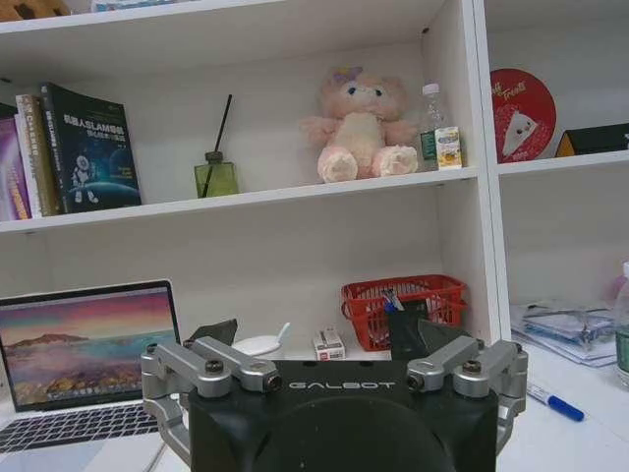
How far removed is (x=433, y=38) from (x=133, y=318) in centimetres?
81.3

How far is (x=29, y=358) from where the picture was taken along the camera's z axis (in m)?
0.645

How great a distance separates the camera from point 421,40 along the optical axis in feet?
2.928

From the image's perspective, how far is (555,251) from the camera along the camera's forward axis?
940mm

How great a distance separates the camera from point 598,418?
480 mm

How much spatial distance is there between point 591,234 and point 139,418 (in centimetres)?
105.0

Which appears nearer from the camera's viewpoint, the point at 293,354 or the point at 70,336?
the point at 70,336

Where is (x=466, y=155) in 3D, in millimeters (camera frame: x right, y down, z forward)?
(294, -158, 721)

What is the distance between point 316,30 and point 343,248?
481 millimetres

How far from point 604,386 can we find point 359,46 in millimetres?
807

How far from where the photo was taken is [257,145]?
0.920 meters

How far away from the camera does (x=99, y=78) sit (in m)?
0.896

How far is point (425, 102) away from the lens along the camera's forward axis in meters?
0.780

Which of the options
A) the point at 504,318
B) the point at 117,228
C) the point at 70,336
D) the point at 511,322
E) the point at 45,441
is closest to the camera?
the point at 45,441

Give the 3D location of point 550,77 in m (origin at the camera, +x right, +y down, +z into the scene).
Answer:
(0.573, -0.387, 0.906)

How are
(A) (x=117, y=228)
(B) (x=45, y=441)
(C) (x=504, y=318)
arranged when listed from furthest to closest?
(A) (x=117, y=228)
(C) (x=504, y=318)
(B) (x=45, y=441)

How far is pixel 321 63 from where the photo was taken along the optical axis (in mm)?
905

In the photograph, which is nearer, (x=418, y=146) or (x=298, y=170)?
(x=418, y=146)

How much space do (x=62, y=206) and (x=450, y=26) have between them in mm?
823

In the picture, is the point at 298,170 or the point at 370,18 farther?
the point at 298,170

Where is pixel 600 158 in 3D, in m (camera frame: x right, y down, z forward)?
(0.509, -0.141, 0.666)

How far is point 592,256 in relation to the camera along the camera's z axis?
0.941m

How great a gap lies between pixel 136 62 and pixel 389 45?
57.6 centimetres
